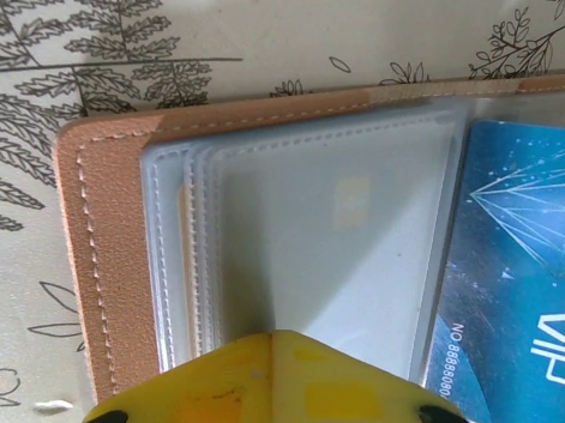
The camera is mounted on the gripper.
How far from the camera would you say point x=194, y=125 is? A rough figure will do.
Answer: 3 inches
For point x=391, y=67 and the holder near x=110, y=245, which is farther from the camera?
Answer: point x=391, y=67
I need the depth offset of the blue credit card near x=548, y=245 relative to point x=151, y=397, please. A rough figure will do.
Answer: 1 inch
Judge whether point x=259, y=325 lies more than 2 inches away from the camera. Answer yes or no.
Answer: yes
